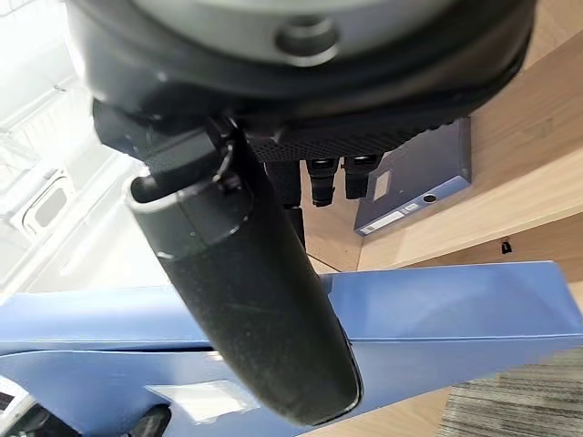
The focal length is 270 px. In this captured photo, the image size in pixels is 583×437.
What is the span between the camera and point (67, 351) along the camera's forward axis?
151 millimetres

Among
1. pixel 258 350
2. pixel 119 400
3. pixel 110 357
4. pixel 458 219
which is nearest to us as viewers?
pixel 258 350

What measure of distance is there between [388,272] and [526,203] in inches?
14.43

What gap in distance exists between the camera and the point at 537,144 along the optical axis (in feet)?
1.300

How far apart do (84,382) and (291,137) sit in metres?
0.207

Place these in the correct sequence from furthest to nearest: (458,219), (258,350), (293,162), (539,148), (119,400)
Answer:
(458,219)
(539,148)
(119,400)
(293,162)
(258,350)

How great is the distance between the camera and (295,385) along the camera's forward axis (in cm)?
7.3

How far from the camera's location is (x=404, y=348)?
0.411 ft

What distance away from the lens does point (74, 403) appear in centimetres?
19.0

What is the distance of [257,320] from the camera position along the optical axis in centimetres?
6.4

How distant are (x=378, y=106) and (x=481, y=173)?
51.2cm

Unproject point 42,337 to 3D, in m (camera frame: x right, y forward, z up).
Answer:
(-0.133, 0.148, -0.059)

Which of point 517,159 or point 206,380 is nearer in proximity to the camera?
point 206,380

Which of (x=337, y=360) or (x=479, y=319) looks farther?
(x=479, y=319)

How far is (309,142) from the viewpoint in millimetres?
70

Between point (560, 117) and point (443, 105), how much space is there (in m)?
0.493

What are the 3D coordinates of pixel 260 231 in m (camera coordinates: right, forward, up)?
(-0.006, 0.058, -0.001)

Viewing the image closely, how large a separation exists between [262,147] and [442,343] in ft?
0.368

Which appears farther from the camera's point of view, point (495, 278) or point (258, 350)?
point (495, 278)

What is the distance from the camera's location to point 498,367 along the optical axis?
0.451 feet

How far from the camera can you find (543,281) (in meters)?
0.117

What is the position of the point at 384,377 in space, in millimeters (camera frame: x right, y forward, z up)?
(51, 149, -81)

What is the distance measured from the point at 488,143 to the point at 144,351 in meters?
0.576
